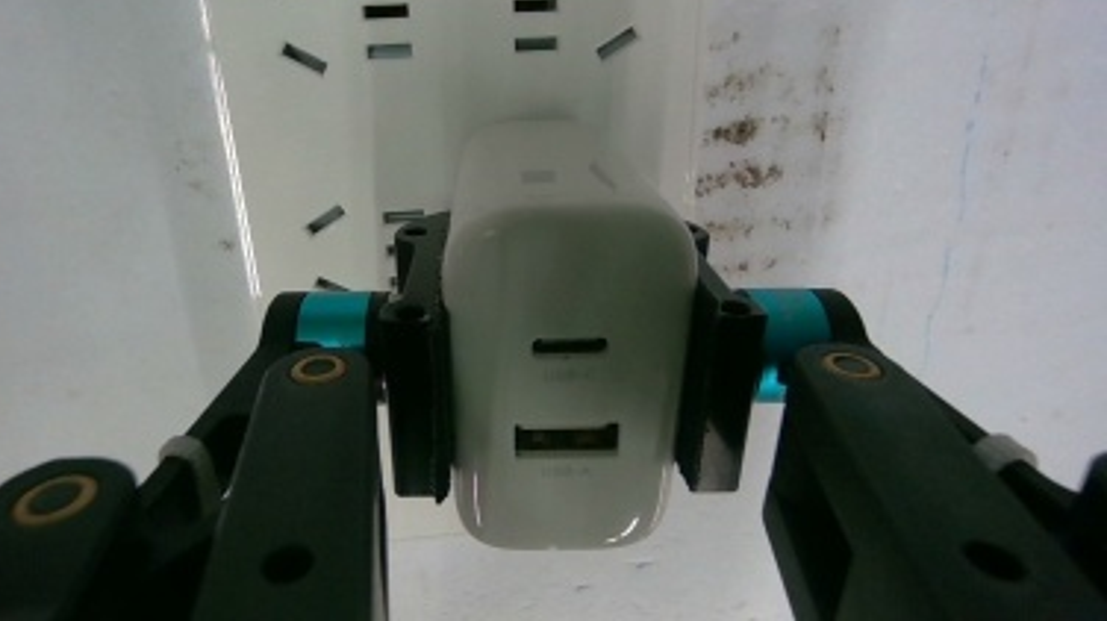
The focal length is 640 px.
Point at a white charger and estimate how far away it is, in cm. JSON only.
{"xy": [572, 248], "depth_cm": 7.7}
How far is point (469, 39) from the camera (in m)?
0.11
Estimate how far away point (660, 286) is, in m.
0.08
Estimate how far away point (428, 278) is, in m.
0.09
